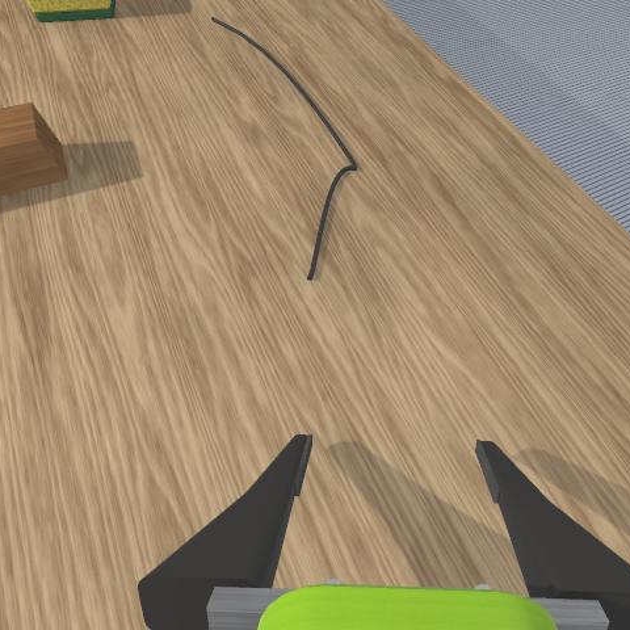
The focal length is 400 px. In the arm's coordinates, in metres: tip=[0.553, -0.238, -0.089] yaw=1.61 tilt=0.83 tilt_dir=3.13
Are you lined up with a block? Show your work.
Block: pixel (3, 154)
Spot straight below the gripper: (391, 447)
Gap right in the picture ~ -0.215 m
Gap up in the picture ~ 0.141 m
Picture right, in the arm's axes = (cos(yaw), sin(yaw)) = (cos(1.61), sin(1.61)) = (-0.039, 0.999)
Picture up, in the arm's axes = (-sin(yaw), cos(yaw)) = (-0.999, -0.039)
Move = gap right * picture right + gap up * picture up = -0.215 * (-0.039, 0.999) + 0.141 * (-0.999, -0.039) = (-0.132, -0.220) m
New position = tip + move = (0.553, -0.238) + (-0.132, -0.220) = (0.421, -0.458) m
Length of the move = sqrt((-0.132)**2 + (-0.220)**2) = 0.257 m
Lined up (within 0.02 m)? 0.257 >= 0.02, so no
